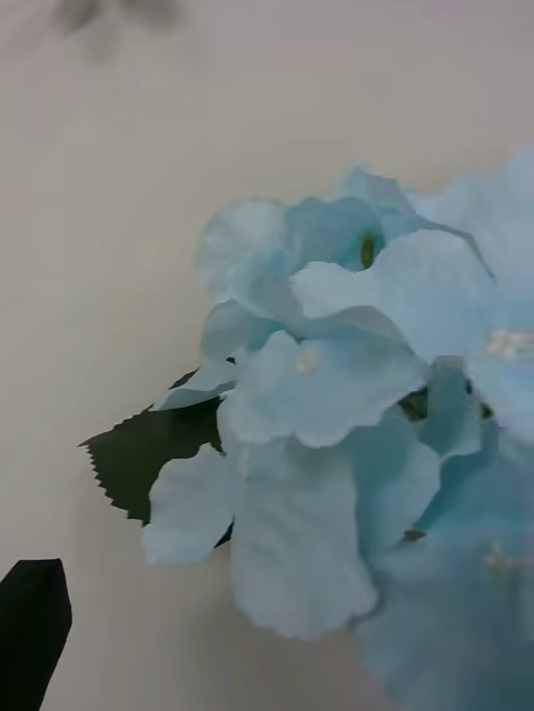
Where along the depth axis is the spot at pixel (251, 87), counting from the camera? Answer in a sentence.
The estimated depth of the spot at pixel (251, 87) from the camera is 0.224m.
Say the depth of the spot at pixel (335, 112). Answer in a sentence.
The image puts the spot at pixel (335, 112) at a depth of 0.211m.
Say the depth of the spot at pixel (91, 308). Answer in a sentence.
In camera coordinates, the spot at pixel (91, 308) has a depth of 0.196m.
distance from camera to the spot at pixel (19, 418)? Answer in a sentence.
In this image, the depth of the spot at pixel (19, 418) is roughly 0.184m.
Find the distance between the spot at pixel (409, 17) and the camera. Answer in a sentence.
In this image, the depth of the spot at pixel (409, 17) is roughly 0.223m.
